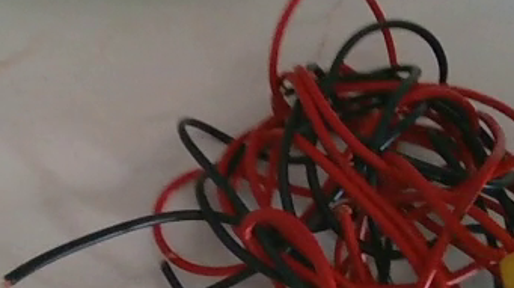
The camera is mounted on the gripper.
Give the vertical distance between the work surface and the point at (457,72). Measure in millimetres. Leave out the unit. 0
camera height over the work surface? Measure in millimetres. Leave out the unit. 201
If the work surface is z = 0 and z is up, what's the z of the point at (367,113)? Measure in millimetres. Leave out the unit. 35
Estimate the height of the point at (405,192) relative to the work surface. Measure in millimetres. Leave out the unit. 41
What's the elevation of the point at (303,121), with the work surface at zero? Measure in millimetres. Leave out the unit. 38
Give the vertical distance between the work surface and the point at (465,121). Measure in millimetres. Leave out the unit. 37
